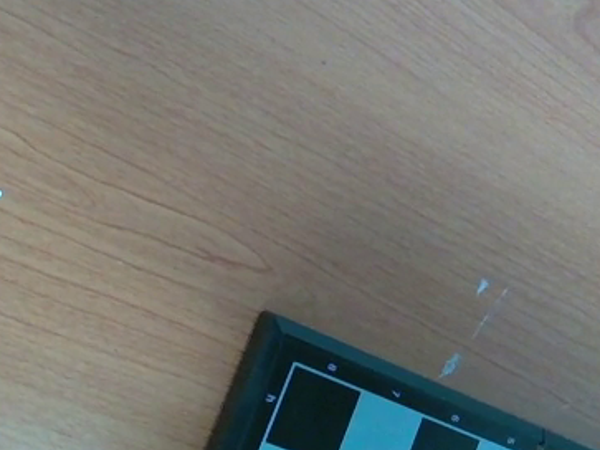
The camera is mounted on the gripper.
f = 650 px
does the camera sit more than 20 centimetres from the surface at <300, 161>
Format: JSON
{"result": true}
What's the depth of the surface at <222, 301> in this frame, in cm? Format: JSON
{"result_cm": 25.5}
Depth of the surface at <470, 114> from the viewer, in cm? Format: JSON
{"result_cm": 30.5}
